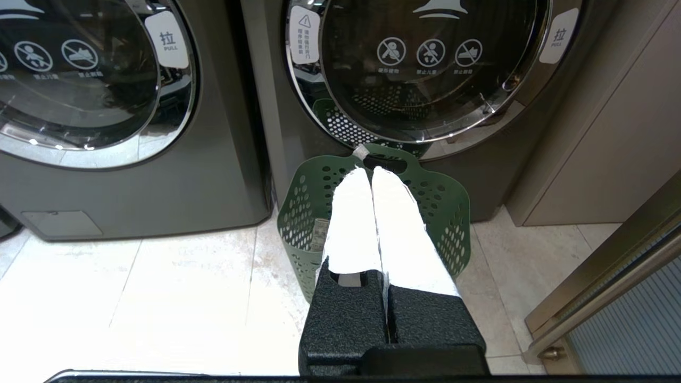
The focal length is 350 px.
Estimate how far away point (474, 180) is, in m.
0.914
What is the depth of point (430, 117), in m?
0.755
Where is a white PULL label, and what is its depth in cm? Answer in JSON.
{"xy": [304, 22], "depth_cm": 58.6}
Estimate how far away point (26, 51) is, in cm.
60.1
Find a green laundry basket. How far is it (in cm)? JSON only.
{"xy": [440, 194], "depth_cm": 81.8}
